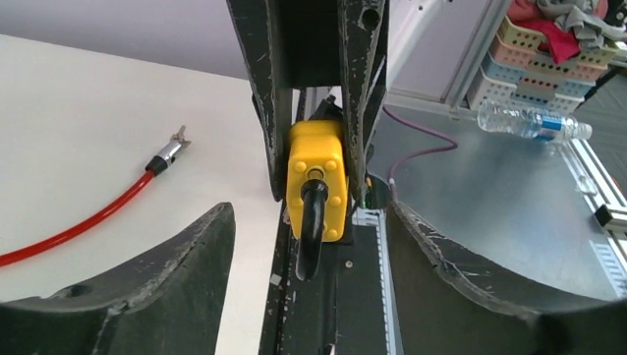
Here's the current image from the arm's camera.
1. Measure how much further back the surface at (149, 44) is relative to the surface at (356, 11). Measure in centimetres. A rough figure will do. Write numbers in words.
Sixty-four centimetres.
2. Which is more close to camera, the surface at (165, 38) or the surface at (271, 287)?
The surface at (271, 287).
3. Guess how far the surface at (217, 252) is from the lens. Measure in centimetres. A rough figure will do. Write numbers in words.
Twelve centimetres.
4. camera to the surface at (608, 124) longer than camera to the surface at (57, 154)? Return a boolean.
True
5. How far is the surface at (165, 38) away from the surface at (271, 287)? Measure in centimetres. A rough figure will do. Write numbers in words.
Fifty-five centimetres.
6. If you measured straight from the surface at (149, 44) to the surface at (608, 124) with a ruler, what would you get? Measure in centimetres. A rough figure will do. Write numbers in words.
Two hundred eighty-two centimetres.
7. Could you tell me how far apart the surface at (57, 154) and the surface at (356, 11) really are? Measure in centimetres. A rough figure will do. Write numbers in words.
Fifty-six centimetres.
